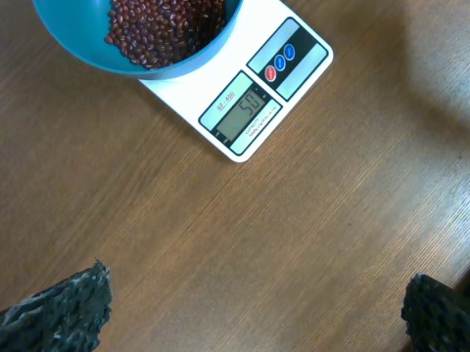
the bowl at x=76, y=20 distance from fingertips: 286 mm.
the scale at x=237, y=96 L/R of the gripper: Left.
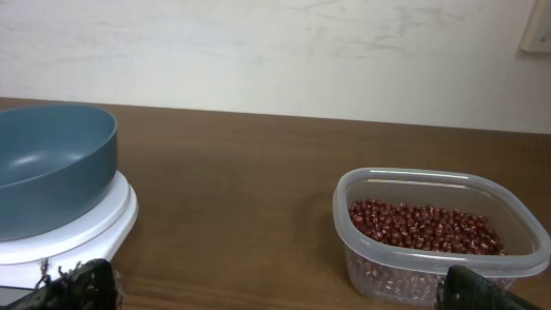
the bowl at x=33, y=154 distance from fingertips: 387 mm.
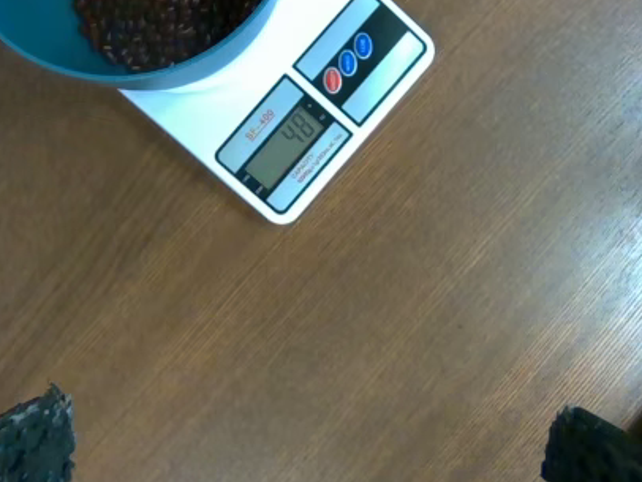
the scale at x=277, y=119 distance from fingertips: 248 mm.
